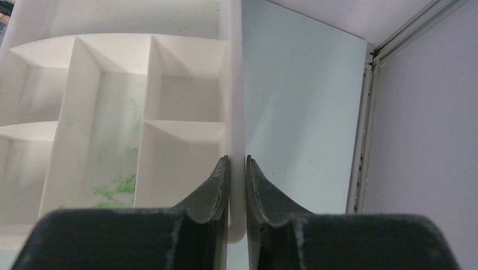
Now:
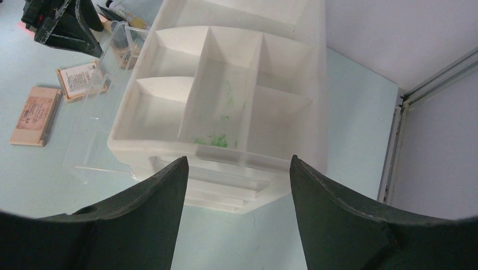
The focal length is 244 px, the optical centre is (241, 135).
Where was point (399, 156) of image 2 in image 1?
[372, 120]
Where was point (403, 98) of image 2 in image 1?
[373, 54]
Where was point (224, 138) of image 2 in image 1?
[134, 179]
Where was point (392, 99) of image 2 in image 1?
[360, 59]
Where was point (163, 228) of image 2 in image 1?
on the gripper
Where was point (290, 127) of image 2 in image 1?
[215, 152]
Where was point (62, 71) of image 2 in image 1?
out of view
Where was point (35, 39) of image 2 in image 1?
out of view
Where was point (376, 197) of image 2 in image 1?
[349, 172]
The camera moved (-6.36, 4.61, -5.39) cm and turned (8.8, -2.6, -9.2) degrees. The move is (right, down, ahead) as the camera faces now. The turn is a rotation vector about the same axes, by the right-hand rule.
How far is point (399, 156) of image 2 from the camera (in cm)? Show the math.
In image 1: (372, 120)
Lens distortion: small
Without the rotation = (372, 120) rotated by (-8.8, 2.6, 9.2) degrees = (386, 180)
Parallax in y = 180 - 156 = 24 px
Pixels from centre = 180 - 135 = 45 px
Depth = (focal length · move down - pixels from centre · move ahead) / parallax = (244 · 4.61 - 45 · (-5.39)) / 24 = (1124.84 - (-242.55)) / 24 = 1367.39 / 24 = 57.0 cm
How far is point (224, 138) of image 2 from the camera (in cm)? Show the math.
In image 1: (134, 179)
Lens distortion: small
Without the rotation = (134, 179) rotated by (-8.8, 2.6, 9.2) degrees = (135, 200)
Parallax in x = 135 - 224 = -89 px
Pixels from centre = 135 - 241 = -106 px
Depth = (focal length · move right - pixels from centre · move ahead) / parallax = (244 · (-6.36) - (-106) · (-5.39)) / (-89) = (-1551.84 - 571.34) / (-89) = -2123.18 / (-89) = 23.9 cm
